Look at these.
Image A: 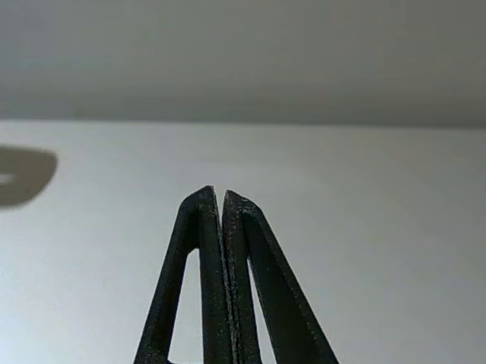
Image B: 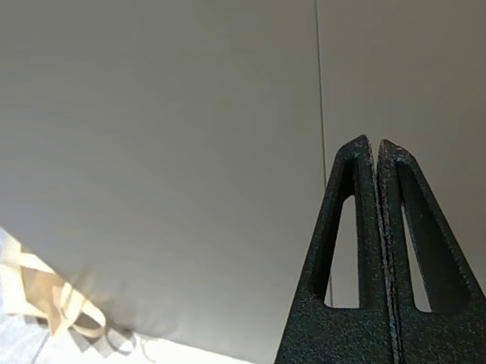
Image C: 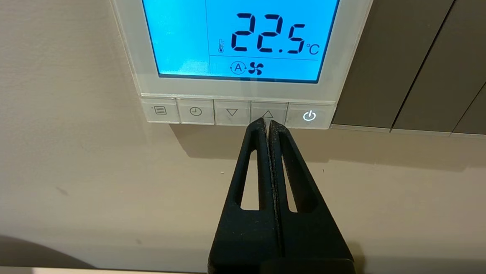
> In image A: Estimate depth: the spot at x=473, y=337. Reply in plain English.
Around 33.5 cm.
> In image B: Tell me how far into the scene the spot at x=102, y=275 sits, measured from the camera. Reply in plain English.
It's roughly 88.0 cm from the lens.
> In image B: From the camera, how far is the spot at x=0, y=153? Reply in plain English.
Approximately 59.0 cm.
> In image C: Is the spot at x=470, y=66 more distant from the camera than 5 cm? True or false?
True
